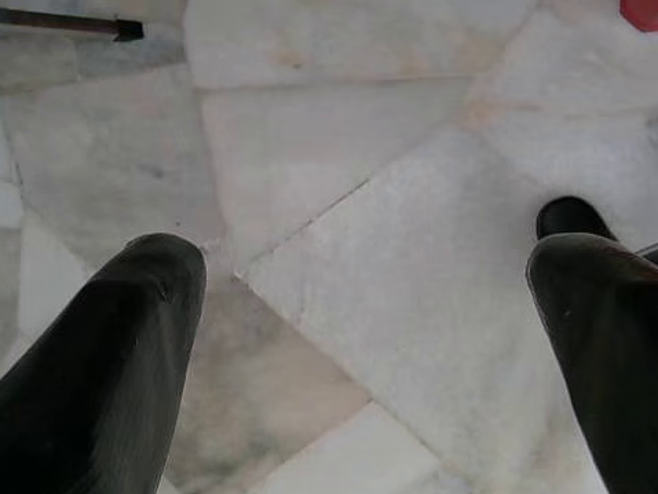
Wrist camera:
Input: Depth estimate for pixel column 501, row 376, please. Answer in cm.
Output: 63.6 cm.
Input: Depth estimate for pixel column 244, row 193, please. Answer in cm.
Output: 69.4 cm.
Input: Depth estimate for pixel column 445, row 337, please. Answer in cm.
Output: 64.8 cm.
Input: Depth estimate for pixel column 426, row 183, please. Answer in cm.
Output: 63.2 cm.
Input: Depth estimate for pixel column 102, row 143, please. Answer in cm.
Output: 74.6 cm.
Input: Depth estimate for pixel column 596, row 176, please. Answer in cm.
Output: 58.4 cm.
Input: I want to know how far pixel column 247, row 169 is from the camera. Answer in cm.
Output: 68.9 cm.
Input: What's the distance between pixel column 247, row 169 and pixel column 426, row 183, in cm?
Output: 22.3 cm.
